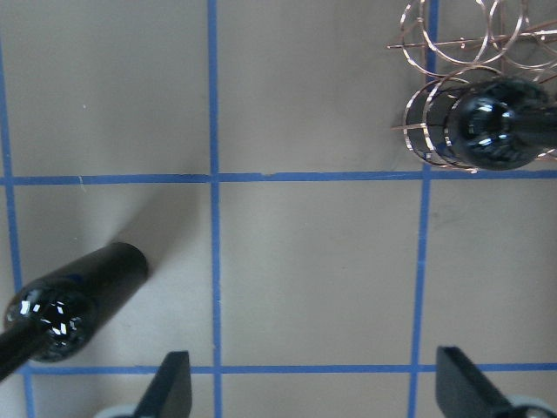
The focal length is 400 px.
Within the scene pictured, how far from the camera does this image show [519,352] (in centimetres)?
49.6

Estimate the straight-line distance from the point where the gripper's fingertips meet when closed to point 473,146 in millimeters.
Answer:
218

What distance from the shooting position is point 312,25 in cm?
44.1

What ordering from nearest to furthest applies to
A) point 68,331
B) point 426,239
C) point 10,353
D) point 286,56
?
point 10,353, point 68,331, point 286,56, point 426,239

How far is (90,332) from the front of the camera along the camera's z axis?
334 millimetres

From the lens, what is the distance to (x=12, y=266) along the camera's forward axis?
18.98 inches

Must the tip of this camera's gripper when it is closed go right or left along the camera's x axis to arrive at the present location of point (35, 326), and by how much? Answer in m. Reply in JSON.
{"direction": "left", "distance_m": 0.197}

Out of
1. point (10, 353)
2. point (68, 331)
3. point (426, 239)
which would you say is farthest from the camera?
point (426, 239)

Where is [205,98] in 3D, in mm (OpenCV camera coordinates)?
(-88, -121, 453)

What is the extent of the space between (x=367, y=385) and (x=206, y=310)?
22.2 centimetres

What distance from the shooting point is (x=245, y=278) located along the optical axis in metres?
0.48

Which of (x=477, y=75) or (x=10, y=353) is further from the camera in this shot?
(x=477, y=75)

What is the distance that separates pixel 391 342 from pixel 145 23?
18.44 inches

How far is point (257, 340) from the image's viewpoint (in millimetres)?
494

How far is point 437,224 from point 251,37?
30.0 centimetres

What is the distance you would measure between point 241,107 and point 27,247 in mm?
306

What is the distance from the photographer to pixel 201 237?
1.561ft

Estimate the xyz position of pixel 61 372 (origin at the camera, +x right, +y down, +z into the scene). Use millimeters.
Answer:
(-278, 208, 501)

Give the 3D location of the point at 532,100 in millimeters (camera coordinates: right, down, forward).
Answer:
(169, -72, 272)

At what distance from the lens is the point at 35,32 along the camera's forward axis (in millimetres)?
443

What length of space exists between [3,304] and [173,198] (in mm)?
252

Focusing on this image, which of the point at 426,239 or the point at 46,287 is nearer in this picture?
the point at 46,287

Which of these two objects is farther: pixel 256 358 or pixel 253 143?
pixel 256 358

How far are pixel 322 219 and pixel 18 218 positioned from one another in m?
0.36

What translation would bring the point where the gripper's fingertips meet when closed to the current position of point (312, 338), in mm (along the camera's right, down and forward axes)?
(24, 102, 334)

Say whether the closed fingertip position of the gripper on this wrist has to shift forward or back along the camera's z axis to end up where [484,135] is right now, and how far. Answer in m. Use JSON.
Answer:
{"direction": "forward", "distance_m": 0.131}

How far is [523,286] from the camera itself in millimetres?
484
